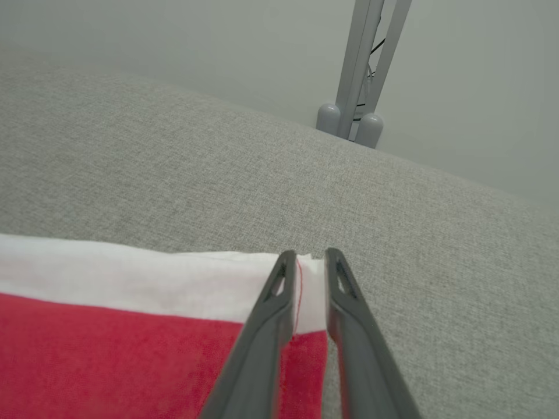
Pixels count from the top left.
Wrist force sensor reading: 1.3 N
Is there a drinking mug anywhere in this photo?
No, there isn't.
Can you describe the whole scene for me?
Two slim grey gripper fingers reach in from the bottom of the view, over a piece of red and white fabric. The fabric lies on a speckled grey surface, and a grey metal frame with rounded feet stands further back in front of a plain pale background.
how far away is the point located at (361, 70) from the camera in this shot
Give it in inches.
16.3
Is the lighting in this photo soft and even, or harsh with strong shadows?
Soft and fairly even
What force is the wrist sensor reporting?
1.3 N
